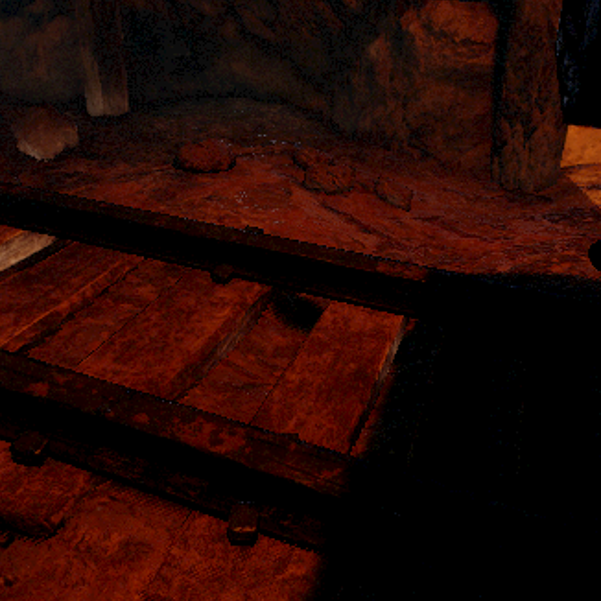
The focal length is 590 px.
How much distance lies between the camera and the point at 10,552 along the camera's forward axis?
0.96 metres

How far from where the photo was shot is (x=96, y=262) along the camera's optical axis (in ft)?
5.54

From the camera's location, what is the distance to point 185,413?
41.0 inches

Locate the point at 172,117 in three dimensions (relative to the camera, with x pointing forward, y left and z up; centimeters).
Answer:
(375, 83, 120)

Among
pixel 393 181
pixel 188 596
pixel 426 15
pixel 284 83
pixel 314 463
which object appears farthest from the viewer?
pixel 284 83

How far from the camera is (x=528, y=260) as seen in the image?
200 centimetres

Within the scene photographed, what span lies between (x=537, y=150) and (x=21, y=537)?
104 inches

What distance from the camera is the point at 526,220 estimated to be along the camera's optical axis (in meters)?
2.59

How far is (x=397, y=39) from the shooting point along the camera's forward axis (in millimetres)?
3087

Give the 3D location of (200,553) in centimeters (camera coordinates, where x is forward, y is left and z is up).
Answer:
(92, 15, -37)

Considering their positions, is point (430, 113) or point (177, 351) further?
point (430, 113)

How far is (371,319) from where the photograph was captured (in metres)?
1.49

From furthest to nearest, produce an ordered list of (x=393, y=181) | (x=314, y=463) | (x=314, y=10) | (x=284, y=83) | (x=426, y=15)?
(x=284, y=83)
(x=314, y=10)
(x=426, y=15)
(x=393, y=181)
(x=314, y=463)

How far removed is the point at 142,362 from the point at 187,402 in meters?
0.13

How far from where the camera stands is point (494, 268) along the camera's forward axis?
2004mm

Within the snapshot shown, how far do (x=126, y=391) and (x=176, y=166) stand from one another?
1635 mm

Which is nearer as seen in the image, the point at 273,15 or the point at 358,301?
the point at 358,301

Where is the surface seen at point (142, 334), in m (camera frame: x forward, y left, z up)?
(1.40, 0.37, -0.07)

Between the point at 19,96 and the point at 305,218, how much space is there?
10.7 feet

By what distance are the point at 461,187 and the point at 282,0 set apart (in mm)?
1847

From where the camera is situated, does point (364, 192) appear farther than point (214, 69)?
No

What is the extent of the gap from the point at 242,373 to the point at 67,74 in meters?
3.61

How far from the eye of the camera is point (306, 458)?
966mm
